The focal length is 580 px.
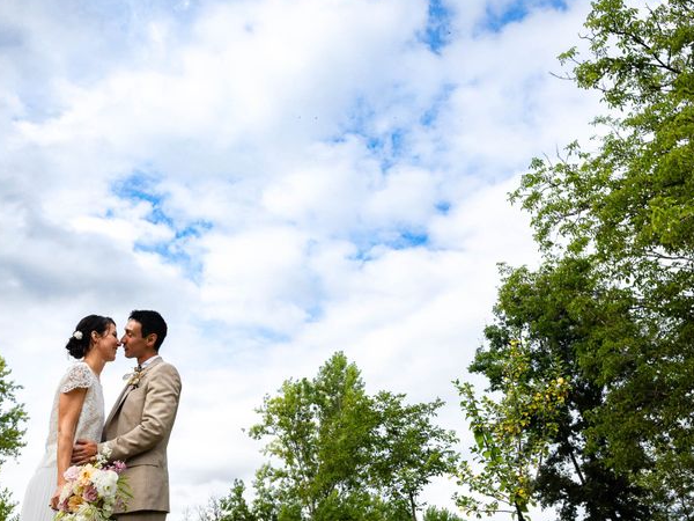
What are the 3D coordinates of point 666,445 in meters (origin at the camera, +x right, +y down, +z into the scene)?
(9.79, 5.65, 17.97)

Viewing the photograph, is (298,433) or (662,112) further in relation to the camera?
(298,433)

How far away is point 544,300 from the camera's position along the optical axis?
67.1 ft

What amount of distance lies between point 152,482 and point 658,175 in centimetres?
1270

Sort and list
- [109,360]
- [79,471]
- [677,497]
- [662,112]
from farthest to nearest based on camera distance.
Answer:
1. [677,497]
2. [662,112]
3. [109,360]
4. [79,471]

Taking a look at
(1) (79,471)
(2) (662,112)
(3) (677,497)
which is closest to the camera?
(1) (79,471)

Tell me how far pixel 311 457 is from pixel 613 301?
1633 centimetres

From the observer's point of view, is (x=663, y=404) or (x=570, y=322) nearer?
(x=663, y=404)

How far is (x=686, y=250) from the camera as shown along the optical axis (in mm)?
14915

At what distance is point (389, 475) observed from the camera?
2954 cm

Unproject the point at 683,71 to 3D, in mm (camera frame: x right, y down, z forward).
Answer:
(8376, -4715, 14696)

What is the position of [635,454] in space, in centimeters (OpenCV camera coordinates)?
(890, 598, 1809)

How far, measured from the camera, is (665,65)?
16.0 m

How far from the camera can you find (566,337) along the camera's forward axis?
1183 inches

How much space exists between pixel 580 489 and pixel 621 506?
83.3 inches

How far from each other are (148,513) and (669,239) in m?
11.5

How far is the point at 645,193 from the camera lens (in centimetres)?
1436

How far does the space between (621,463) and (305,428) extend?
1452 centimetres

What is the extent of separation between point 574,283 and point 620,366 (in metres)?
2.84

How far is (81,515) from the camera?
3611 millimetres

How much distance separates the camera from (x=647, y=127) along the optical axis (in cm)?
1688

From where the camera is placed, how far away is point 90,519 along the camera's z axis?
364 cm

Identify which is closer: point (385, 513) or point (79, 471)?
point (79, 471)
